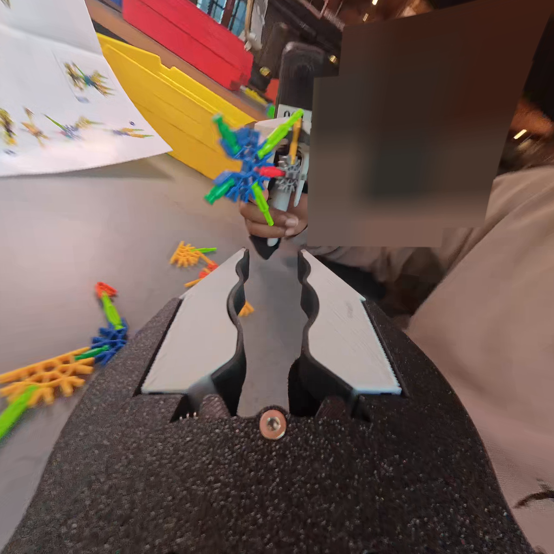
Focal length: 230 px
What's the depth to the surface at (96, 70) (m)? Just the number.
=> 0.31
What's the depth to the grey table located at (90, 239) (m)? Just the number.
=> 0.21
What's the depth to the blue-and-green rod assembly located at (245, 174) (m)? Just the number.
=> 0.13
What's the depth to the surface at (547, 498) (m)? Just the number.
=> 0.16
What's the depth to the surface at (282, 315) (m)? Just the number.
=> 0.27
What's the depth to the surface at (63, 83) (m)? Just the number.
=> 0.28
